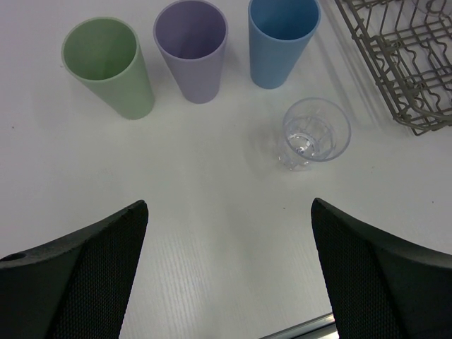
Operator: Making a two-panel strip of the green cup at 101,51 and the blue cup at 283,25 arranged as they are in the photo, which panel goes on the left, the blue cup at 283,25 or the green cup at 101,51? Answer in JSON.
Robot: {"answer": "the green cup"}
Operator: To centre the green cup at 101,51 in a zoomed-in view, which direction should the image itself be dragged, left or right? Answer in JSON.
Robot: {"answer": "right"}
